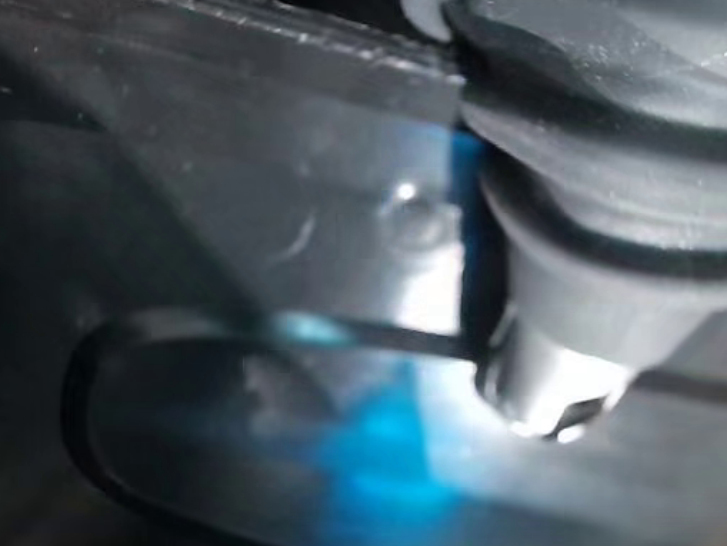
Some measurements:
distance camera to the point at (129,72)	92 millimeters
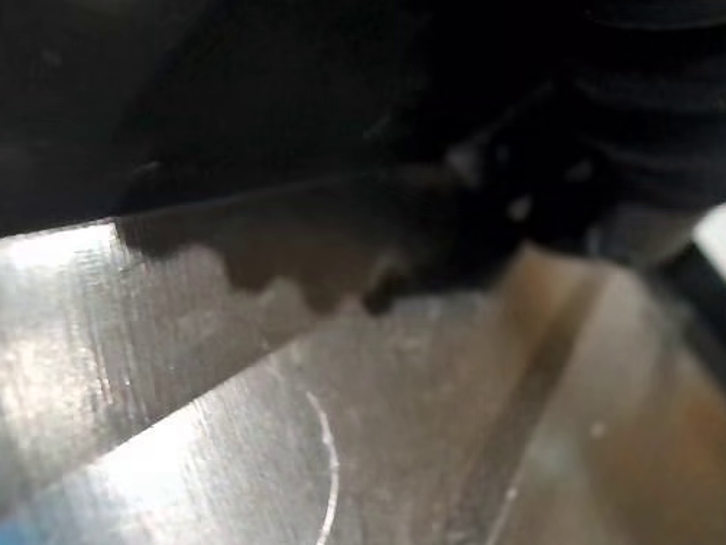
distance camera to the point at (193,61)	50 millimeters
